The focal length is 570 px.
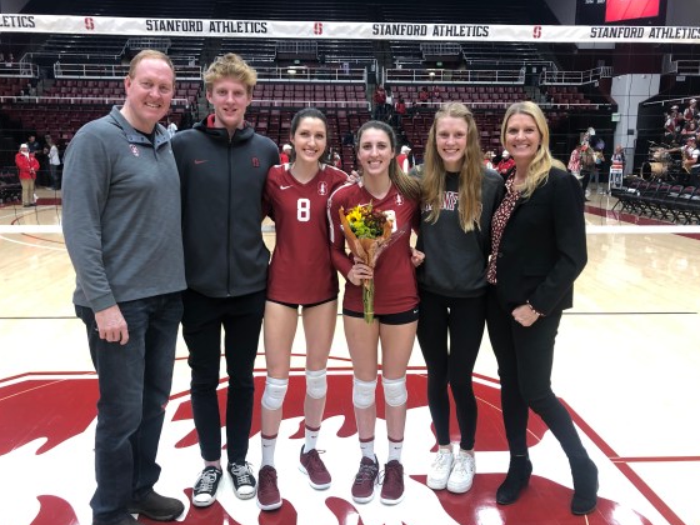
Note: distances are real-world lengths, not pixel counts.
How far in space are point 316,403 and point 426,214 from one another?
2.79ft

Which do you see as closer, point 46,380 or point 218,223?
point 218,223

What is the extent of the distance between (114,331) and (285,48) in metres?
20.0

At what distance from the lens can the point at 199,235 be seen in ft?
6.52

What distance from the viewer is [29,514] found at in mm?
2030

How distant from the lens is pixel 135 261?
1.76 m

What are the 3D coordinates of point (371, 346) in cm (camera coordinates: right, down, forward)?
(8, 32, 214)

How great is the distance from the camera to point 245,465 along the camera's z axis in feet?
7.30

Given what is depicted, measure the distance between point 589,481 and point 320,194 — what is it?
1.44 meters

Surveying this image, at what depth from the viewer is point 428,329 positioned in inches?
84.2

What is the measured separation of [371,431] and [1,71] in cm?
1869

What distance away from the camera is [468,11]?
72.9 feet

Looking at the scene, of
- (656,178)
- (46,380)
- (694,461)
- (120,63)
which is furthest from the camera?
(120,63)

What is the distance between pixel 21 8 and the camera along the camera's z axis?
20190mm

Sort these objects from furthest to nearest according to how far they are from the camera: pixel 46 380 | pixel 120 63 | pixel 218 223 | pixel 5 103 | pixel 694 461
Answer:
pixel 120 63
pixel 5 103
pixel 46 380
pixel 694 461
pixel 218 223

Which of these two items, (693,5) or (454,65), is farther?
(454,65)

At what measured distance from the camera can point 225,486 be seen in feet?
7.26

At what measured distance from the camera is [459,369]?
2.15 m

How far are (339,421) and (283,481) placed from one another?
0.54m

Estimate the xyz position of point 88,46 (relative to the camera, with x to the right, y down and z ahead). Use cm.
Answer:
(-884, -728, 1925)

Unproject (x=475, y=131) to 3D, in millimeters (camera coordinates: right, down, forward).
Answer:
(463, -481, 2100)

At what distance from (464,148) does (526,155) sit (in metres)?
0.22

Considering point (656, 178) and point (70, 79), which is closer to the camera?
point (656, 178)
